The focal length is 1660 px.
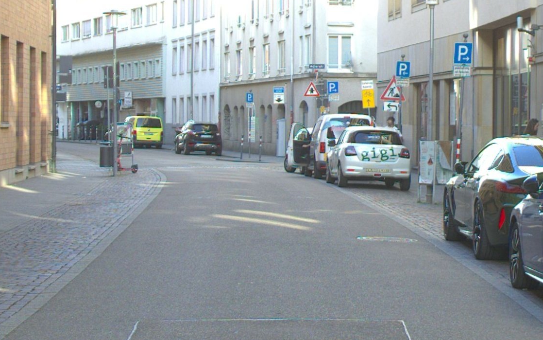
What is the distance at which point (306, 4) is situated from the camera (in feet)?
239

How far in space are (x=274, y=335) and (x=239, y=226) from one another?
36.4 ft

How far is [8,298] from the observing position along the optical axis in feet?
47.8

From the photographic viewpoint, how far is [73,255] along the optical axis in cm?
1913

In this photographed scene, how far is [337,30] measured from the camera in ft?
227

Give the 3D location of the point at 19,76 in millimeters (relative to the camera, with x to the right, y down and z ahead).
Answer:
(-6049, -2237, 39969)

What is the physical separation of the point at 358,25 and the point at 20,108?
1228 inches

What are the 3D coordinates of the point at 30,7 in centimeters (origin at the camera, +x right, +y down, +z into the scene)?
(-594, -397, 4098)

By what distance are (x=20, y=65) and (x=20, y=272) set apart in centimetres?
2333

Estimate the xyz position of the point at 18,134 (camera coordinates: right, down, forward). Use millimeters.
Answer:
(-5877, -806, 38820)

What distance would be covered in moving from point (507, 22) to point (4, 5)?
12.0 metres

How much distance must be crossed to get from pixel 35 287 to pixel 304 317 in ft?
12.1

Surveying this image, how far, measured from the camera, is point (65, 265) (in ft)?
58.0

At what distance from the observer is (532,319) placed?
1302 centimetres

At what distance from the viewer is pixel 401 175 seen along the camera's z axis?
3976cm

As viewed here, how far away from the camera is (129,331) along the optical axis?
12273 mm

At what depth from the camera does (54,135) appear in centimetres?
4694
